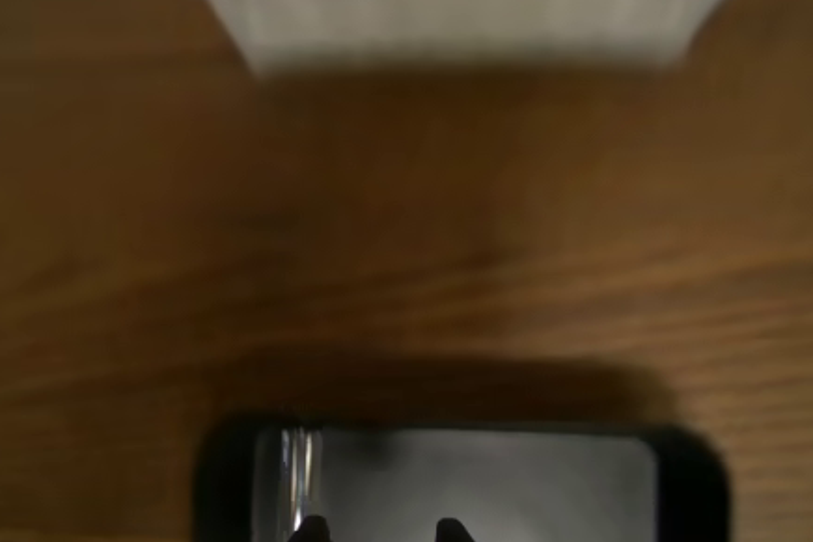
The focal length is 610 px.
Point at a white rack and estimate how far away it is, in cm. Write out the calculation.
Pixel: (468, 30)
Opposite edges: (230, 35), (694, 35)
Size in the image = 694 - 230 = 464 px
Physical size ≈ 18.2 cm
Depth = focal length · physical size / size in the image = 610 · 18.2 / 464 = 23.9 cm
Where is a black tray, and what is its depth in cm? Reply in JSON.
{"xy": [618, 537], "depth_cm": 24.1}
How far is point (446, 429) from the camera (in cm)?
24.9
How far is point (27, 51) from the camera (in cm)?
27.7
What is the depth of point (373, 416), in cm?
25.1
